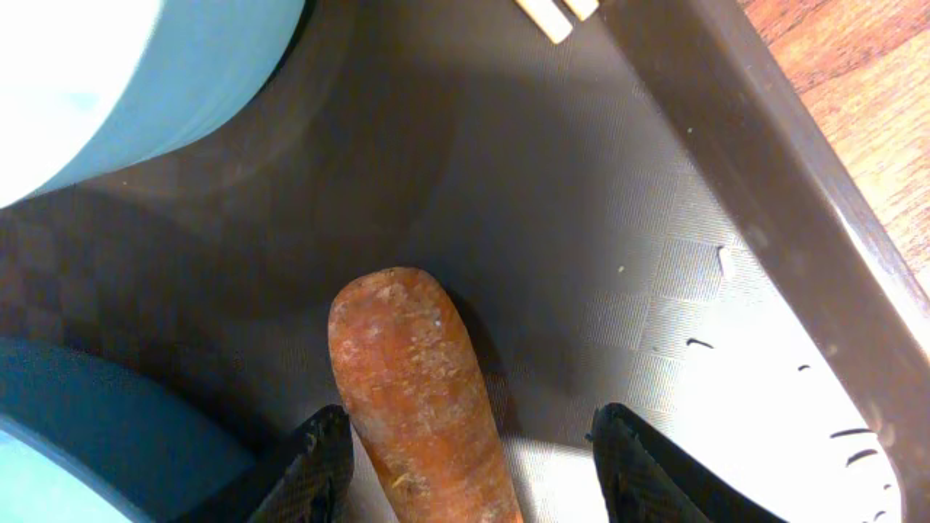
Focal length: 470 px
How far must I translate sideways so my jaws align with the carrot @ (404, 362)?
10 millimeters to the left.
